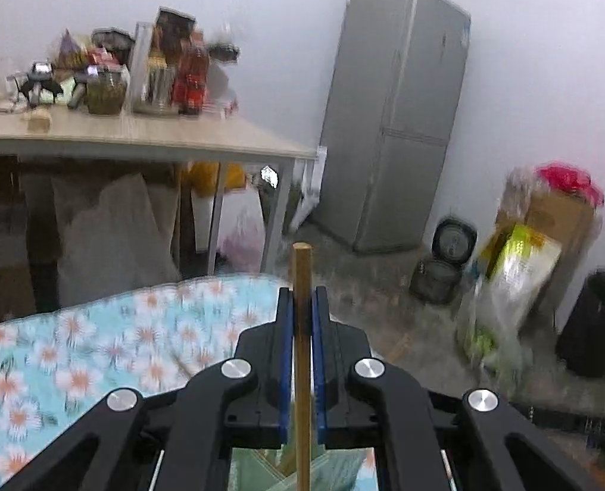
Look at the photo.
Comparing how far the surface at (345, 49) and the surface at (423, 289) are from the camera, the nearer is the surface at (423, 289).
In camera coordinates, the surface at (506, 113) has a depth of 1.92 meters.
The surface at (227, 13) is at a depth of 1.78 meters.
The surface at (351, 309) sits 1.66 meters from the camera.
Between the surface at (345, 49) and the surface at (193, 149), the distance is 1.81 meters.
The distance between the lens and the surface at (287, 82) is 2.19 meters.
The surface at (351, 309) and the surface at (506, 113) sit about 1.54 meters from each other.
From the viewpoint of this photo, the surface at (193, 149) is 0.78 meters away.
